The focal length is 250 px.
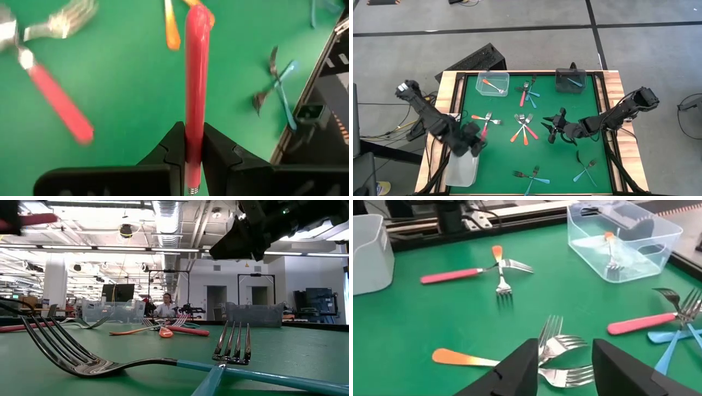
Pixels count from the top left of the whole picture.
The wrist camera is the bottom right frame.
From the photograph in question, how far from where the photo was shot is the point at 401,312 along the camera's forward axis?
14.79 inches

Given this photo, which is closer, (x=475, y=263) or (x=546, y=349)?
(x=546, y=349)

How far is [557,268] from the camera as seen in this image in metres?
0.469

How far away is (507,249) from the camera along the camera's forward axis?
537 millimetres

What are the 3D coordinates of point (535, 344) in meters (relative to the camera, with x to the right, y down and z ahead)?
(0.003, 0.019, 0.099)

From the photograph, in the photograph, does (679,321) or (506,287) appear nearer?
(679,321)

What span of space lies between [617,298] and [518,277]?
6.83 inches

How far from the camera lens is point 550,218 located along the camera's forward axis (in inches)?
25.13

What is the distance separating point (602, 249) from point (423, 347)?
0.307m

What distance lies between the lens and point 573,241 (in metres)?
0.511

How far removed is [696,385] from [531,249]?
384mm

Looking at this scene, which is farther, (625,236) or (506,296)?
(625,236)

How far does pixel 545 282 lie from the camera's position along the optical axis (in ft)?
1.415

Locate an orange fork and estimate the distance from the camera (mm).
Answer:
[462,359], 301 mm

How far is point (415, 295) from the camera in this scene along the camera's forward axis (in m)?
0.410

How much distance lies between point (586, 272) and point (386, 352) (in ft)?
1.102

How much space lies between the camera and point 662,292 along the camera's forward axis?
37.4 cm

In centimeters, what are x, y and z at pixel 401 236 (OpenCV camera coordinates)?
(-26.5, -13.0, 54.4)
